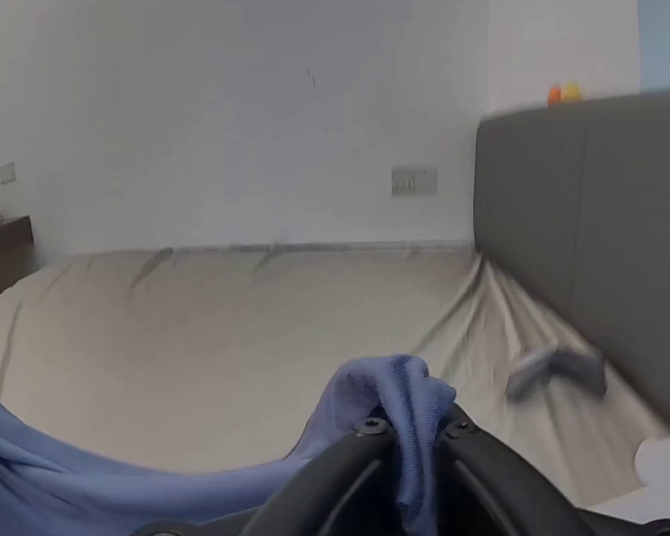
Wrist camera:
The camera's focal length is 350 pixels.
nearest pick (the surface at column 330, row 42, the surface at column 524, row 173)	surface at column 524, row 173
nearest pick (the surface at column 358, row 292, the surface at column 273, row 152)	surface at column 358, row 292
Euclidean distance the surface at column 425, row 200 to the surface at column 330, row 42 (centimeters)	71.9
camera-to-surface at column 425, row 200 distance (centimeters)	130.6
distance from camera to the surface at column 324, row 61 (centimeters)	115.9
